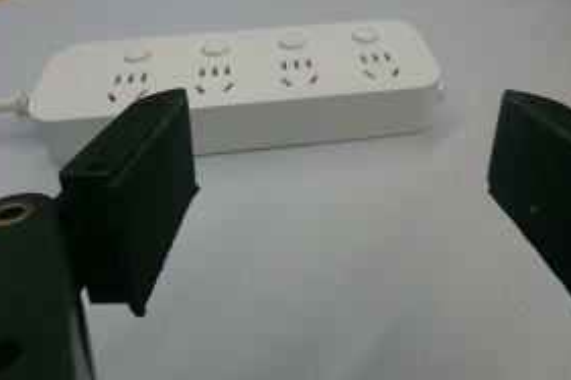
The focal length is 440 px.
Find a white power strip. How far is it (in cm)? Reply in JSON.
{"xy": [322, 82], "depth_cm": 22.3}
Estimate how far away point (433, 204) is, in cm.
20.5
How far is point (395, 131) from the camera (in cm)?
23.5
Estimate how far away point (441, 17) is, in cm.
33.2
